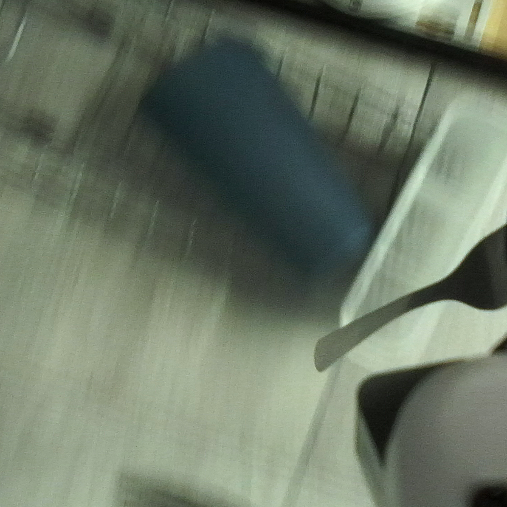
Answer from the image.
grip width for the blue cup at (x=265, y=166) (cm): 6
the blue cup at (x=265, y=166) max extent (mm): 149
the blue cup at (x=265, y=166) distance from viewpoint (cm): 35
